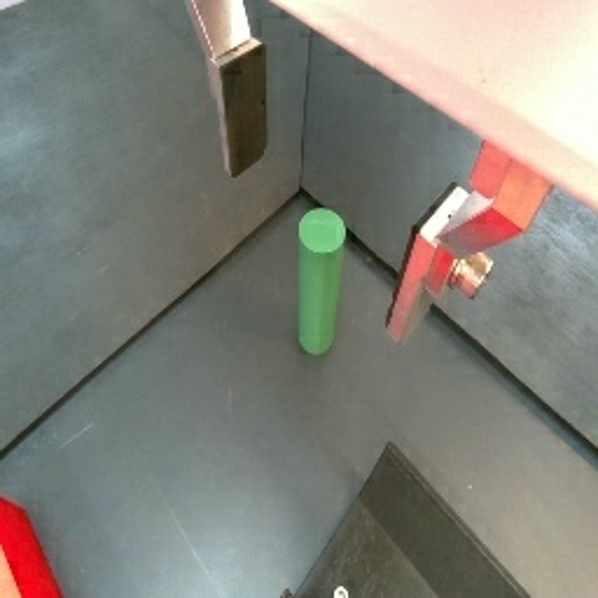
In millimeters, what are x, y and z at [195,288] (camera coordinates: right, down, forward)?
(-95, -10, 359)

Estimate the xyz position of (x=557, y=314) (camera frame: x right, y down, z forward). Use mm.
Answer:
(210, 7, 287)

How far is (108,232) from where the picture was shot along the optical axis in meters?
0.311

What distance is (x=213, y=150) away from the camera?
13.97 inches

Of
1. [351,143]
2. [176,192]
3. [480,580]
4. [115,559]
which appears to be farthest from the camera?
[351,143]

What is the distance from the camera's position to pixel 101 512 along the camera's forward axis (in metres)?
0.266

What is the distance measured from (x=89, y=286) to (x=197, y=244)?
3.81 inches

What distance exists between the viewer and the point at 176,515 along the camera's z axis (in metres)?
0.265

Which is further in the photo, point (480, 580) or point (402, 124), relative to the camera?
point (402, 124)

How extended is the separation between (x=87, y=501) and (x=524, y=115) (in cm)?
31.3

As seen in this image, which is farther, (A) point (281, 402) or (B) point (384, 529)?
(A) point (281, 402)

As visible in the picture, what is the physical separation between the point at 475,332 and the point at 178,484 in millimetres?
262

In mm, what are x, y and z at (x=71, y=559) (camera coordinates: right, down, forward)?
(-154, 135, 253)

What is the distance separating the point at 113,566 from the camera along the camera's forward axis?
0.250 m

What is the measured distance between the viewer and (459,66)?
68mm

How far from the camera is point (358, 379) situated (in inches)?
12.33

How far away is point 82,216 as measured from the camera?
0.300m

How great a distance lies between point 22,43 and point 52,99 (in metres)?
0.033

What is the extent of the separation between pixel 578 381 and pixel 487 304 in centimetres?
7.7

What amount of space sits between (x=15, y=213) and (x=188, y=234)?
0.436 feet

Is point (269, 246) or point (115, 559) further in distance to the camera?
point (269, 246)

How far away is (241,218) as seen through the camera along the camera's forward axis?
1.227ft

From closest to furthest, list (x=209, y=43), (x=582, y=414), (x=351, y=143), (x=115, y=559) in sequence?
(x=209, y=43) < (x=115, y=559) < (x=582, y=414) < (x=351, y=143)
